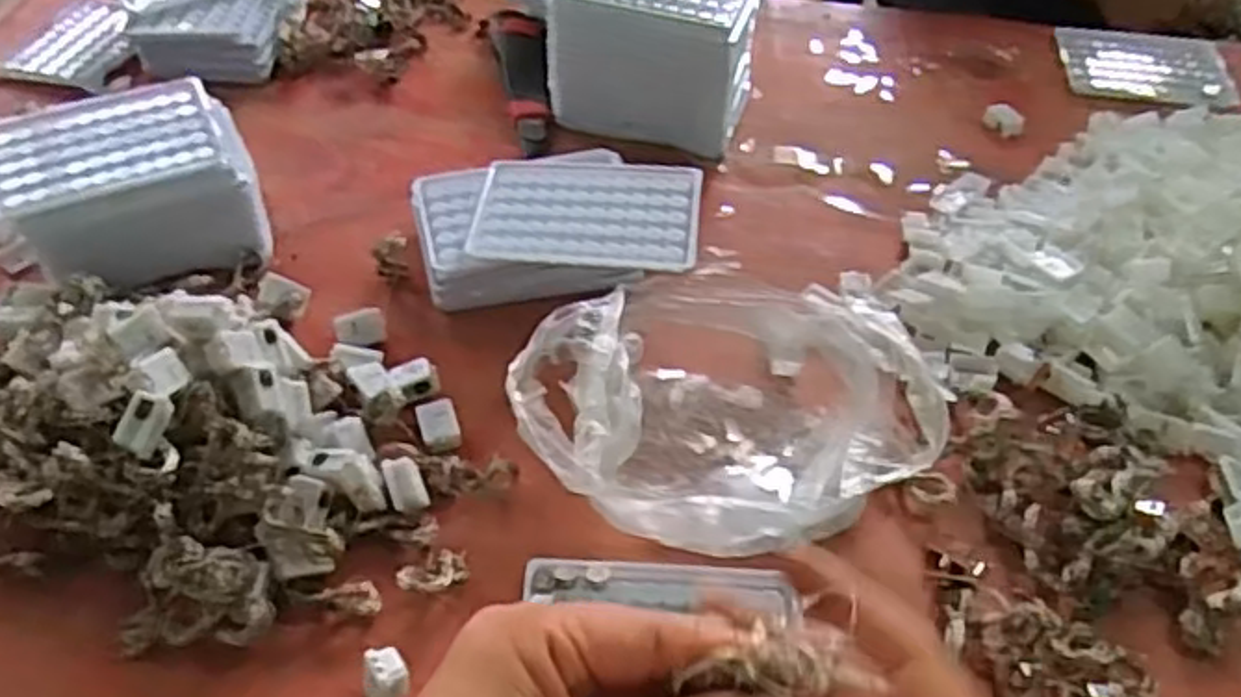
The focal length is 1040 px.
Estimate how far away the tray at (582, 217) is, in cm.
61.6
